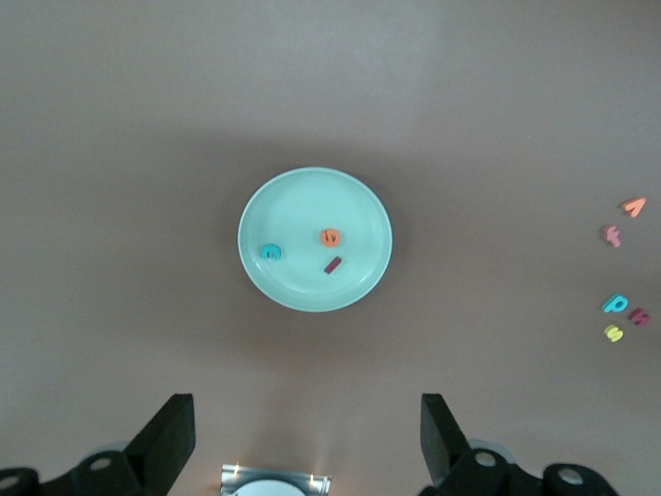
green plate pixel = <300, 207>
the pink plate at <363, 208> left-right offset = no pink plate in this image
